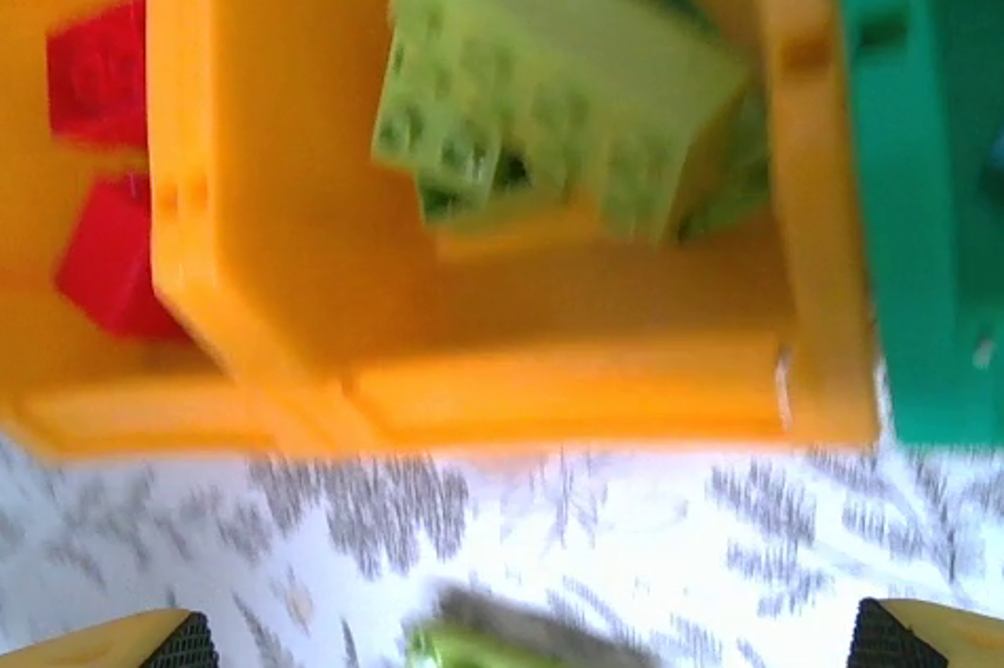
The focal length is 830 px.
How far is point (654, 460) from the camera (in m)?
0.20
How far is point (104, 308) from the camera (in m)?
0.24
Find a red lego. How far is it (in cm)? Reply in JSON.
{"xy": [98, 55], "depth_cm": 23.1}
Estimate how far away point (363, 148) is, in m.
0.20
